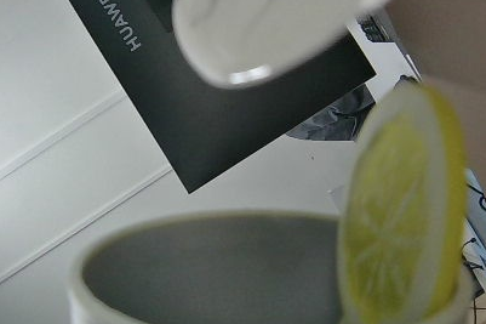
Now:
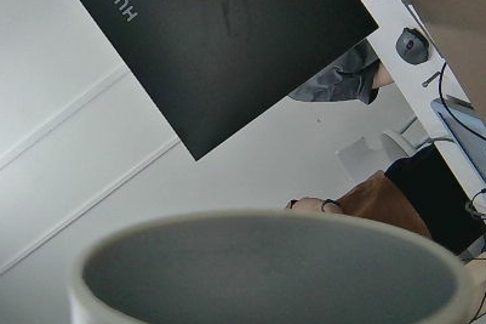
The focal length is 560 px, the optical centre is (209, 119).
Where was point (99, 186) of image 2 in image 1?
[90, 208]
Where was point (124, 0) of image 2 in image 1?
[129, 30]
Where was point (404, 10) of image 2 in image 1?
[401, 59]
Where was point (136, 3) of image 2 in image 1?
[140, 33]
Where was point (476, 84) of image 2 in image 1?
[468, 136]
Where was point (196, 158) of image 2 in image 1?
[189, 190]
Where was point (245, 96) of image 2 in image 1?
[241, 132]
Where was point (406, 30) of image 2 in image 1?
[403, 78]
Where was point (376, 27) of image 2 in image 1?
[374, 73]
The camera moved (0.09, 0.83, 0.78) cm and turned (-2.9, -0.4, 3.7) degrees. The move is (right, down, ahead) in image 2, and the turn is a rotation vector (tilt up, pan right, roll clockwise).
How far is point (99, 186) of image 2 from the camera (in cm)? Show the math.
Match in image 1: (90, 208)
Lens distortion: small
Corrected for the turn = (90, 208) rotated by (2.9, 0.4, -3.7) degrees = (100, 186)
Disparity in x = 100 - 99 = 1 px, too small to triangulate
Depth by eye ≈ 274.1 cm
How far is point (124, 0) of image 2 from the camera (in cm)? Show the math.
Match in image 1: (129, 30)
Lens distortion: small
Corrected for the turn = (129, 30) rotated by (2.9, 0.4, -3.7) degrees = (126, 6)
Disparity in y = 6 - 0 = 6 px, too small to triangulate
Depth by eye ≈ 79.4 cm
